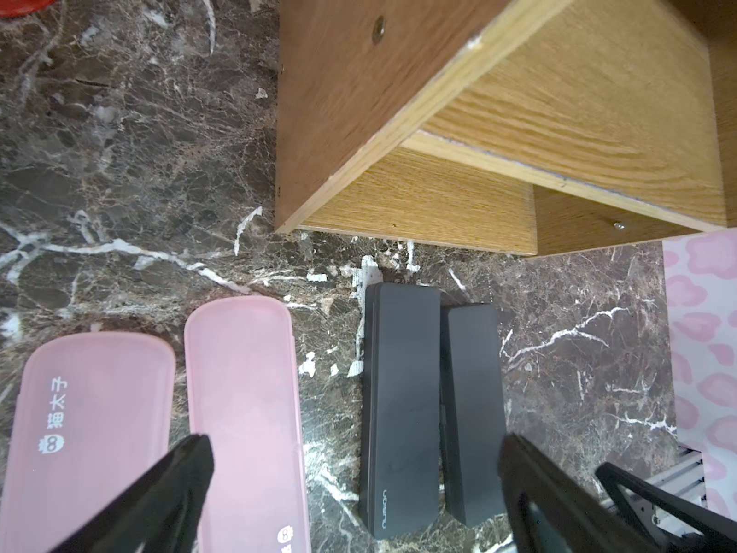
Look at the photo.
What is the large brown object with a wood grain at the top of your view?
A wooden shelf unit
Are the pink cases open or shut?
Shut
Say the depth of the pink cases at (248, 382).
Roughly 21.5cm.
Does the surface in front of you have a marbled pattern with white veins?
Yes, it does
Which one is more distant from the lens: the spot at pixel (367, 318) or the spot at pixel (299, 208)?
The spot at pixel (367, 318) is further away.
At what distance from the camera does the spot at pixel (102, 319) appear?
Its depth is about 19.3cm.
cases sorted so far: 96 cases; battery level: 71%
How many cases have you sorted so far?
I have sorted 96 cases so far.
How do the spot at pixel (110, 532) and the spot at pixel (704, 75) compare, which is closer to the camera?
The spot at pixel (110, 532).
